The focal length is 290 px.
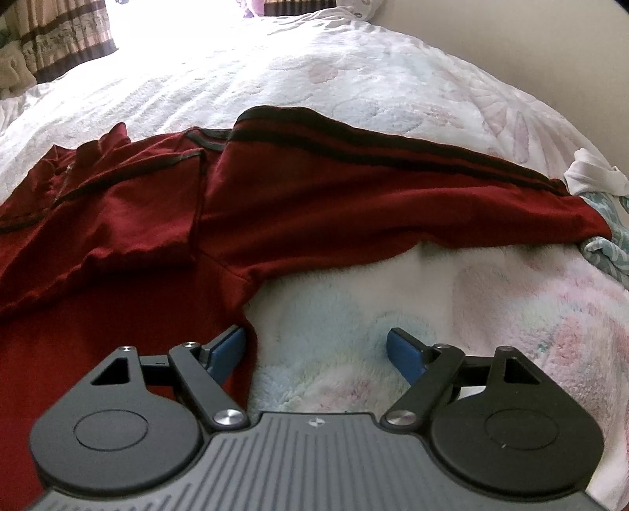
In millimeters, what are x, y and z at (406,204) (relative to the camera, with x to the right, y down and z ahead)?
(57, -37, 177)

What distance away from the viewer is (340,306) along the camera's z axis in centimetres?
15.0

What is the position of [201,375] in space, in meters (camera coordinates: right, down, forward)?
(-0.032, 0.031, 0.073)

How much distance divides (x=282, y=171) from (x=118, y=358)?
151mm

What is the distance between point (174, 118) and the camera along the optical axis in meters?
0.260

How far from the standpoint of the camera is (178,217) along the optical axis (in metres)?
0.171

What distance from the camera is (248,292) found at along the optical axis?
14.4 cm

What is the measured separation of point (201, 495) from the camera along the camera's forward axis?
0.112 ft

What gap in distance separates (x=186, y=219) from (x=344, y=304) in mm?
108

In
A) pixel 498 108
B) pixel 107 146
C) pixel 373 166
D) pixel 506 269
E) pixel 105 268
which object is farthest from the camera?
pixel 498 108

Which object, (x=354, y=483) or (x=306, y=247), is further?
(x=306, y=247)

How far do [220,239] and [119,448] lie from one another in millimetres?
141

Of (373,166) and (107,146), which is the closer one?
(373,166)

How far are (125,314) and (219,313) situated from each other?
53mm

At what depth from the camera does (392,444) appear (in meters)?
0.048

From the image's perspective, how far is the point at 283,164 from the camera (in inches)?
7.44

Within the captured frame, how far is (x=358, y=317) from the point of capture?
14.6 cm
